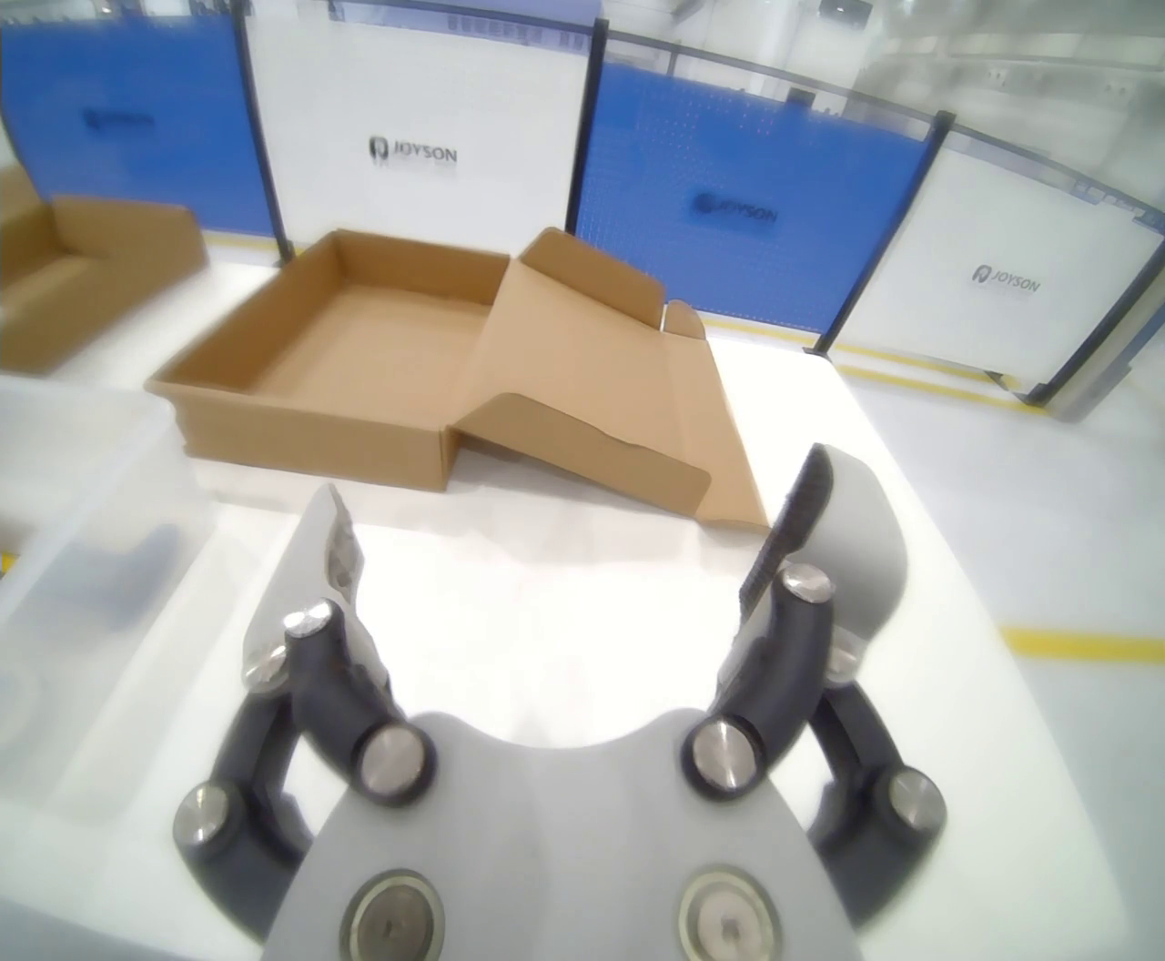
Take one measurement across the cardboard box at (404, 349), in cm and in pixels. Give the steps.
Actual span: about 49.2 cm
Edges: (218, 327), (721, 387)
Span in pixels = sqrt((721 - 218)^2 + (387 - 327)^2) = 507 px
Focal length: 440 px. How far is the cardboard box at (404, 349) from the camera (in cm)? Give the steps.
Depth = focal length * actual span / span in pixels = 440 * 49.2 / 507 = 42.7 cm
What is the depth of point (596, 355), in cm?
44.5
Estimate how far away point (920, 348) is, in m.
2.487
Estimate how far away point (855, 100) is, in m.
1.715
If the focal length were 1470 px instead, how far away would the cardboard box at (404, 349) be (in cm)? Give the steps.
Depth = focal length * actual span / span in pixels = 1470 * 49.2 / 507 = 142.7 cm
